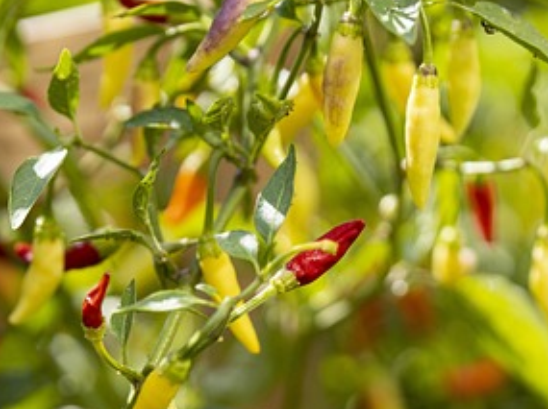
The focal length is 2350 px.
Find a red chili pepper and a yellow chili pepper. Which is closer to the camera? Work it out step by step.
Red chili pepper: pixel (72, 254), depth ≈ 70.2 cm
Yellow chili pepper: pixel (422, 133), depth ≈ 63.6 cm
Depths: 63.6 < 70.2
Closer to the camera: yellow chili pepper
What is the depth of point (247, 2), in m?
0.617
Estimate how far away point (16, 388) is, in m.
0.810
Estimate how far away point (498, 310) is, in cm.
82.9
